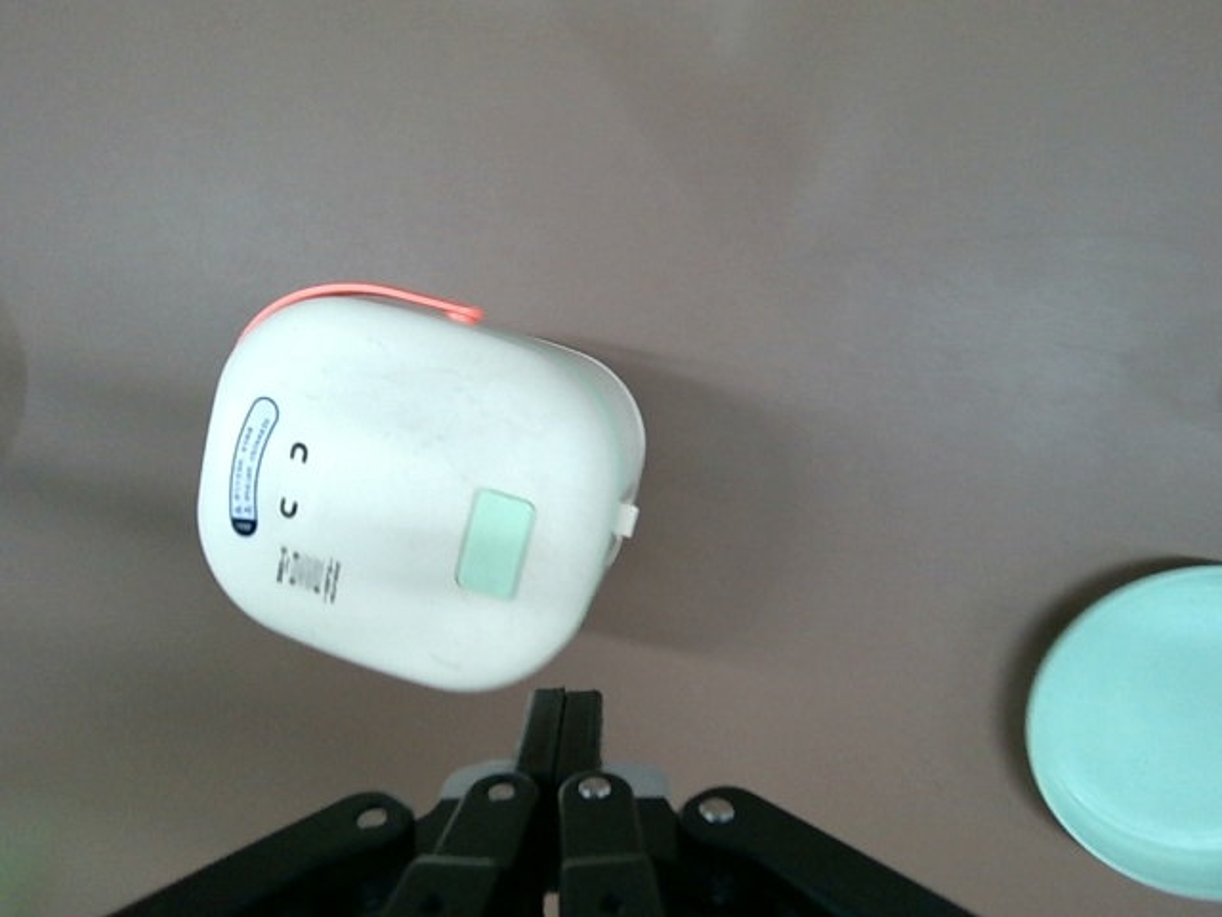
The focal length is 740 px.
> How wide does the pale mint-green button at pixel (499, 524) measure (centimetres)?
2.7 centimetres
